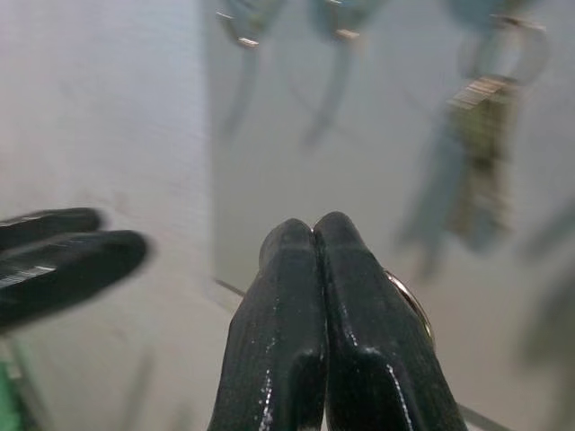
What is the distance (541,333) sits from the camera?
5.33 inches

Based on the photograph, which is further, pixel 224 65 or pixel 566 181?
pixel 224 65

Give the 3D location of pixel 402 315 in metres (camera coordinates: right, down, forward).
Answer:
(0.020, 0.018, 0.062)

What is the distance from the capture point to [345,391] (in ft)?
0.20

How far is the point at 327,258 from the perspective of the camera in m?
0.07

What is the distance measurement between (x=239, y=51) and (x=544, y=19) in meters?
0.14

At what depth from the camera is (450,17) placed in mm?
127

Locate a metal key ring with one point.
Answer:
[412,306]

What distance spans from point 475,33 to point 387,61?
0.03 m

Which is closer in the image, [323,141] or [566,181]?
[566,181]

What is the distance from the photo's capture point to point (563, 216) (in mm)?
120

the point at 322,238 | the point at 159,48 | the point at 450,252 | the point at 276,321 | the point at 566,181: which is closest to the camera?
the point at 276,321

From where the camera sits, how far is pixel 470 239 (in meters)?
0.14

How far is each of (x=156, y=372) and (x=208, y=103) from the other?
13.73 inches

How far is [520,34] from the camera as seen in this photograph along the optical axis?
0.12m

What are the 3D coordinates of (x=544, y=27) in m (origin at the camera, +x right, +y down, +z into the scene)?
(0.080, -0.057, 0.112)

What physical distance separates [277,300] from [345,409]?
21mm

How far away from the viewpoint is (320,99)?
6.86 inches
